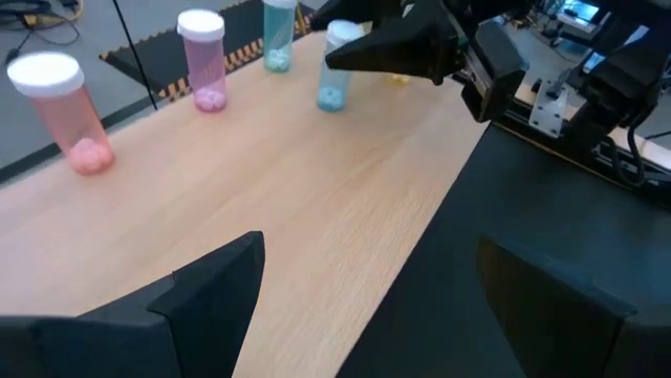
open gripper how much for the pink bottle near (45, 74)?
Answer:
Maybe 24mm.
